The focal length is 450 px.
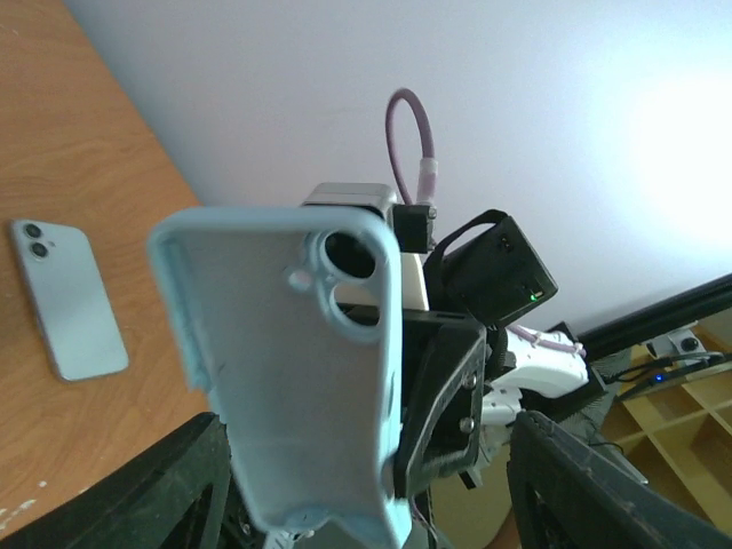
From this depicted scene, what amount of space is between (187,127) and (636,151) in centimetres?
67.8

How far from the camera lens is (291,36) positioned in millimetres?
635

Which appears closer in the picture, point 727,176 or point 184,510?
point 184,510

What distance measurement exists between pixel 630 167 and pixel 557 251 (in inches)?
6.36

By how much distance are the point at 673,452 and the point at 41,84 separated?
458.3 centimetres

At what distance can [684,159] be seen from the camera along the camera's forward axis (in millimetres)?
659

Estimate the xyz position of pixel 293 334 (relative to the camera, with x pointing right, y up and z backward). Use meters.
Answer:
(-0.020, -0.017, -0.130)

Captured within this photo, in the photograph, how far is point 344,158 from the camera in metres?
0.69

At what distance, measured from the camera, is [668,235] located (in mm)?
707

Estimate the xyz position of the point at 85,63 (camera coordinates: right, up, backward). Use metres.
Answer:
(-0.358, 0.275, -0.572)

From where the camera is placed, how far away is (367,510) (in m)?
0.17

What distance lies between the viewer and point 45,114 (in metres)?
0.47

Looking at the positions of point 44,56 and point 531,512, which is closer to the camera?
point 531,512

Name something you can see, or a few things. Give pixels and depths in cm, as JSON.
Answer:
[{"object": "phone case", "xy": [285, 344], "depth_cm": 13.3}]

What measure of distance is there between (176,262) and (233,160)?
61.0 centimetres

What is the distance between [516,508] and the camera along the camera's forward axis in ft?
0.29

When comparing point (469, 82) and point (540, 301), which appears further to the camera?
point (469, 82)

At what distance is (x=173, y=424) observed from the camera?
0.44 metres
